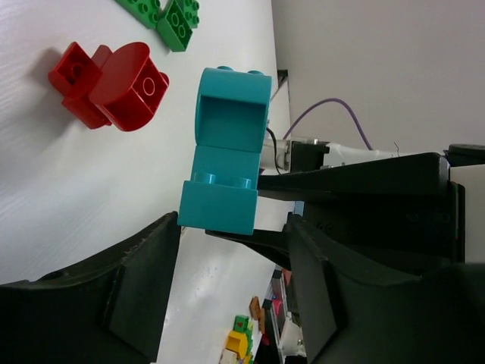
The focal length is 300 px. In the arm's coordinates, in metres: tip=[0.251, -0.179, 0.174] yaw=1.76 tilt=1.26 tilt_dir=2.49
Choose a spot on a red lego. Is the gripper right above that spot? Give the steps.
Red lego: pixel (118, 87)
Spot straight below the gripper: (19, 192)
Error right in the image ≈ 0.034 m
Error up in the image ≈ 0.074 m
Image right, in the arm's axes = (cos(yaw), sin(yaw)) = (cos(1.76), sin(1.76)) = (-0.188, 0.982)
Image up, in the arm's axes = (-sin(yaw), cos(yaw)) = (-0.982, -0.188)
Move = error right · image right + error up · image up = 0.034 · (-0.188, 0.982) + 0.074 · (-0.982, -0.188) = (-0.079, 0.019) m
Goal = tip + move = (0.251, -0.179) + (-0.079, 0.019) = (0.172, -0.160) m
Distance to move = √((-0.079)² + 0.019²) = 0.081 m
Lined up (within 0.02 m)? 0.081 ≥ 0.02, so no
